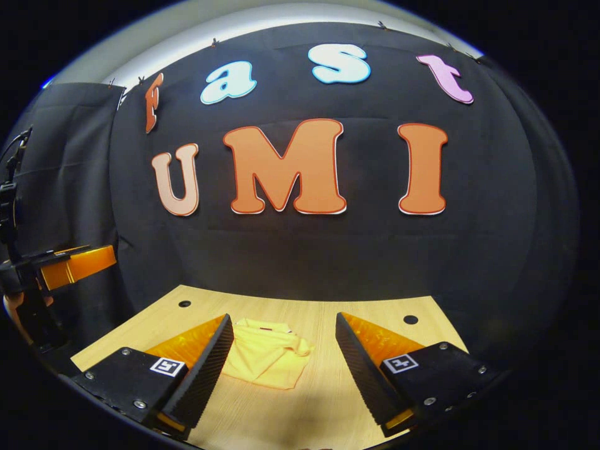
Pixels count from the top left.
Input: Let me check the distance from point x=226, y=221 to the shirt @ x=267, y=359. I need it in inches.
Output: about 20.8 inches
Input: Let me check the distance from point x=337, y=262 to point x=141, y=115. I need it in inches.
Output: about 42.6 inches
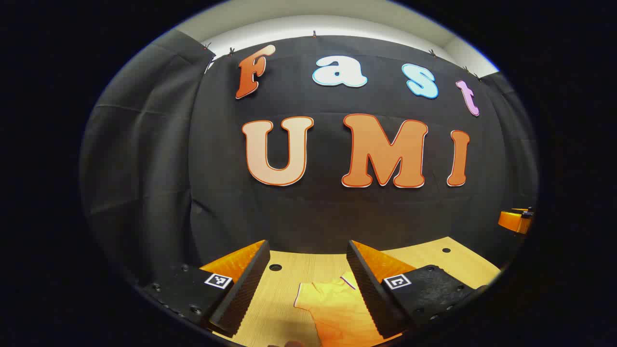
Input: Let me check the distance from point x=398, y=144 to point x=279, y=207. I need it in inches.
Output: about 23.8 inches
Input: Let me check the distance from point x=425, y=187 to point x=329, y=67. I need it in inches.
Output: about 29.4 inches
